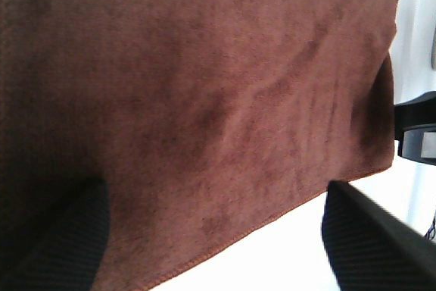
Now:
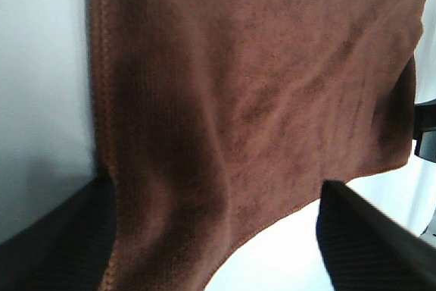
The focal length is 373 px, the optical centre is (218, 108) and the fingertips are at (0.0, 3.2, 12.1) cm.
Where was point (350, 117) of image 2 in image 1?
[325, 120]
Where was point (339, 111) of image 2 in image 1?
[311, 114]
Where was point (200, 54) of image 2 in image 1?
[136, 55]
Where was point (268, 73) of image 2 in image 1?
[223, 74]
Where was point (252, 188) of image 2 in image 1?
[217, 198]
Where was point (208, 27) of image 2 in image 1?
[145, 26]
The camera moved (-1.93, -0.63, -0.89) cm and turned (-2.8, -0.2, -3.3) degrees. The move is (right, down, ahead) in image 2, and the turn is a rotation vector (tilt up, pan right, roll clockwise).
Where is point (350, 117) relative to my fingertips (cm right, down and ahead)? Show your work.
In image 1: (325, 120)
Lens distortion: small
Corrected for the turn = (325, 120) rotated by (2.8, 0.2, 3.3) degrees = (326, 108)
Parallax in x = 326 - 350 = -24 px
Pixels from centre = 326 - 218 = 108 px
Depth = (focal length · move right - pixels from centre · move ahead) / parallax = (373 · (-1.93) - 108 · (-0.89)) / (-24) = (-719.89 - (-96.12)) / (-24) = -623.77 / (-24) = 26.0 cm
Right of the camera = (x - centre x) · depth / focal length = (350 - 218) · 26.0 / 373 = 9.2 cm
Down from the camera = (y - centre y) · depth / focal length = (117 - 108) · 26.0 / 373 = 0.6 cm
Offset = (right, down, depth) - fingertips = (9.2, 0.6, 26.0) - (0.0, 3.2, 12.1) = (9.2, -2.6, 13.9) cm
If I closed now, would that point be between the fingertips? no
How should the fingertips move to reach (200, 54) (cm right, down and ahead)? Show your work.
In image 1: (136, 55)
Lens distortion: small
Corrected for the turn = (136, 55) rotated by (2.8, 0.2, 3.3) degrees = (140, 32)
Parallax in x = 140 - 200 = -60 px
Pixels from centre = 140 - 218 = -78 px
Depth = (focal length · move right - pixels from centre · move ahead) / parallax = (373 · (-1.93) - (-78) · (-0.89)) / (-60) = (-719.89 - 69.42) / (-60) = -789.31 / (-60) = 13.2 cm
Right of the camera = (x - centre x) · depth / focal length = (200 - 218) · 13.2 / 373 = -0.6 cm
Down from the camera = (y - centre y) · depth / focal length = (54 - 108) · 13.2 / 373 = -1.9 cm
Offset = (right, down, depth) - fingertips = (-0.6, -1.9, 13.2) - (0.0, 3.2, 12.1) = (-0.6, -5.1, 1.1) cm
If I closed now, would that point be between the fingertips? no
